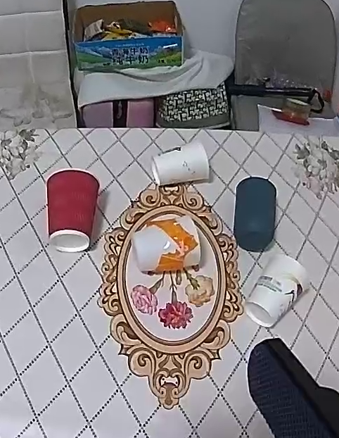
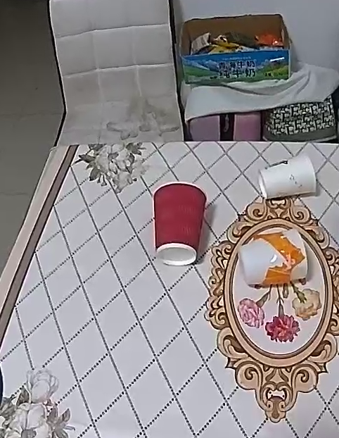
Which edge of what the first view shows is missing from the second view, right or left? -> right
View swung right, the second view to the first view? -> yes
